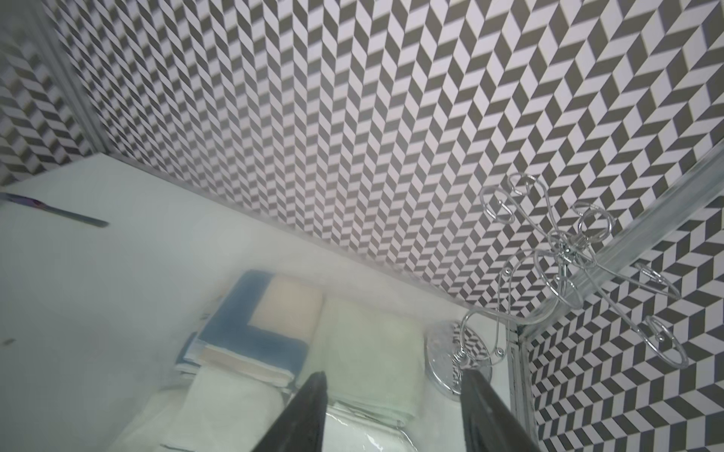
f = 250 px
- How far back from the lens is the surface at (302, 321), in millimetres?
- 482 mm.
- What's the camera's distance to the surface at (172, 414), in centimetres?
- 34.7 cm.
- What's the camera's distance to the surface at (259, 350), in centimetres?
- 42.3 cm.
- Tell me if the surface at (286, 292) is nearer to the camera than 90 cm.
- Yep.
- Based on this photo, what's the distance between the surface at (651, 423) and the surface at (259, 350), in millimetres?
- 565 mm.
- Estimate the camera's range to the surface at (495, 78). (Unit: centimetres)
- 35.7 cm.
